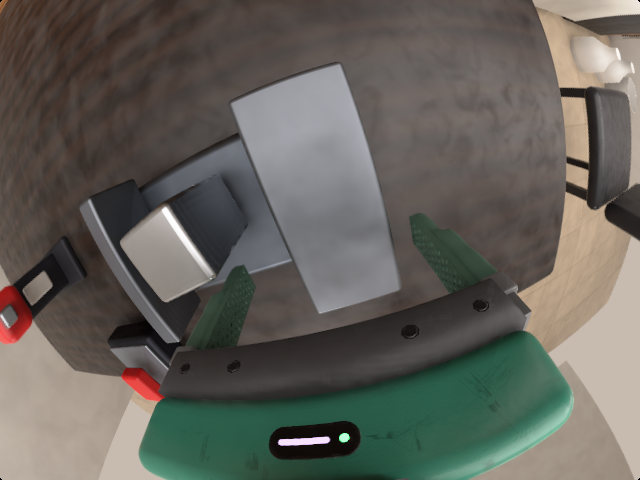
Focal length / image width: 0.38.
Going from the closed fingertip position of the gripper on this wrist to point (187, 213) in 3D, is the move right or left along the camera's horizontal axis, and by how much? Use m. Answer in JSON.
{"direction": "left", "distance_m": 0.076}

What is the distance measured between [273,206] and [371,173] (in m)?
0.053

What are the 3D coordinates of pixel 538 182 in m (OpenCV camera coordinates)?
(0.273, -0.072, 0.206)

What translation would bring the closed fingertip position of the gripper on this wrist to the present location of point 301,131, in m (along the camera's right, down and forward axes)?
(-0.014, -0.061, -0.046)

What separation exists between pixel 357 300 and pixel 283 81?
13.3 centimetres

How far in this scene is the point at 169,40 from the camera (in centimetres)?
13.7

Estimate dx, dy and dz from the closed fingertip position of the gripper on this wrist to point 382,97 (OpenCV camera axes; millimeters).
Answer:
(48, -130, 23)

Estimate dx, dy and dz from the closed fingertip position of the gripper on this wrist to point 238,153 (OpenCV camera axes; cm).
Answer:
(-6.6, -7.4, 1.3)

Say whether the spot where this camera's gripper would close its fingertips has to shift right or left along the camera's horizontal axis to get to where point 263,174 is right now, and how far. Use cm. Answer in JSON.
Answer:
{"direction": "left", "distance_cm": 3.3}

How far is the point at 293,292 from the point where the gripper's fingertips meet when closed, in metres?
0.121

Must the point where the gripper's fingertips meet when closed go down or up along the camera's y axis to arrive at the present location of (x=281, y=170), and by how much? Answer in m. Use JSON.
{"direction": "up", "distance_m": 0.043}

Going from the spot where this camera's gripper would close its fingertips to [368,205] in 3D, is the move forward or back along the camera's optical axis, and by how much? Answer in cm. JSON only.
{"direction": "back", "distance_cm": 2.9}

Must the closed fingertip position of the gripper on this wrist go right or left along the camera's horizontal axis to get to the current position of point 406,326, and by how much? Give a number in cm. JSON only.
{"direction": "right", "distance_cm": 1.7}

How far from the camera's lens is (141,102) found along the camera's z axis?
0.161 metres

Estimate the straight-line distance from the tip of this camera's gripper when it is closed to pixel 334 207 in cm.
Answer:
3.9

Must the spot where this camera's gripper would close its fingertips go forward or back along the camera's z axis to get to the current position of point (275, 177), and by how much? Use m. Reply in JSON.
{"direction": "back", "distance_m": 0.037}

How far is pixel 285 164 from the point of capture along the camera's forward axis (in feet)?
0.371

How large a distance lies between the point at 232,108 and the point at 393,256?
12.0cm

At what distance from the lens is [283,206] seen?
4.82 inches

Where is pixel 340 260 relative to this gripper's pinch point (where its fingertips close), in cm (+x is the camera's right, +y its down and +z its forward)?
(0.7, 0.3, -1.5)
